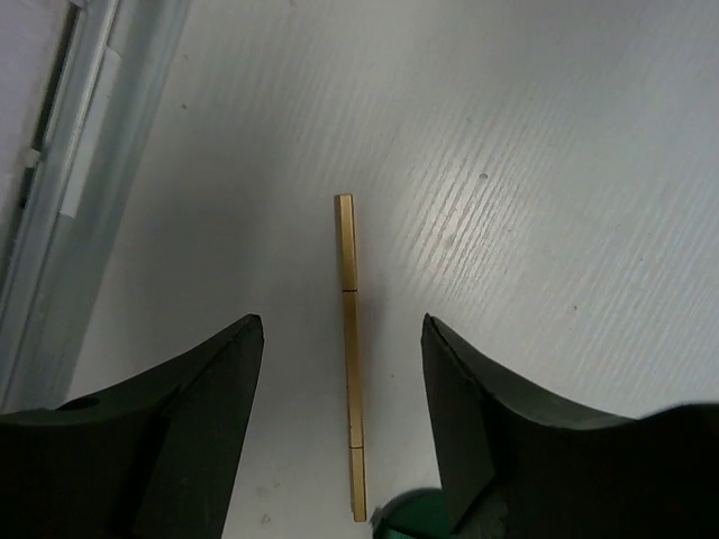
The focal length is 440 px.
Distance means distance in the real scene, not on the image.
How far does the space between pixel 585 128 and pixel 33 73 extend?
222mm

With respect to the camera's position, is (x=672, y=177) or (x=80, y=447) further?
(x=672, y=177)

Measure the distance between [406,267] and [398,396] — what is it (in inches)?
2.36

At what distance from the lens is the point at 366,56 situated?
0.17 m

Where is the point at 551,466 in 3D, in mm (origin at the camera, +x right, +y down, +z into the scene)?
(23, 23, 53)

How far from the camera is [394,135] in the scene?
18.0 cm

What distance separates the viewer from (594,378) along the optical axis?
0.660ft

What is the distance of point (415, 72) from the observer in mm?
176

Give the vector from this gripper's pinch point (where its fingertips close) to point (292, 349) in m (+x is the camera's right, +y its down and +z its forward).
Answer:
(-0.024, 0.016, 0.047)

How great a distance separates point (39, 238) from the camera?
0.19 metres

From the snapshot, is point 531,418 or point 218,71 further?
point 218,71

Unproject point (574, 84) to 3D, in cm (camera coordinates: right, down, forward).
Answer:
(8.7, -7.8, 17.7)

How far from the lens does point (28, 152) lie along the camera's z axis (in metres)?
0.18

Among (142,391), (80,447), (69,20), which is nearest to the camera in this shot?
(80,447)

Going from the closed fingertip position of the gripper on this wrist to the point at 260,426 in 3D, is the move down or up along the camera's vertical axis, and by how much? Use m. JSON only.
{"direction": "down", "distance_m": 0.053}

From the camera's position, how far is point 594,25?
173 mm

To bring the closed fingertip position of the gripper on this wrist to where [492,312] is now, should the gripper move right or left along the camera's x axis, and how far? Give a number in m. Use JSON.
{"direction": "right", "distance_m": 0.065}

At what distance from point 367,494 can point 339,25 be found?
8.20 inches

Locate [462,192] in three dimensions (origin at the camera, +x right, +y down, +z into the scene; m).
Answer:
(0.043, -0.035, 0.185)

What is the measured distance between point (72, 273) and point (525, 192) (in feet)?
0.65

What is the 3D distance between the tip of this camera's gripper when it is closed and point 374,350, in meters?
0.05

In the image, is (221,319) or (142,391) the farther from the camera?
(221,319)

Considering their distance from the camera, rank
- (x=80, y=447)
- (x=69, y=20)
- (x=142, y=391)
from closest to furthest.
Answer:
(x=80, y=447) → (x=142, y=391) → (x=69, y=20)

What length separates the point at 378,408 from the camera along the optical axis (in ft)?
0.66

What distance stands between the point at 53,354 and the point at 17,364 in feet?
0.05

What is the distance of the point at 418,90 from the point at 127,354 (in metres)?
0.17

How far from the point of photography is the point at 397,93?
0.18 meters
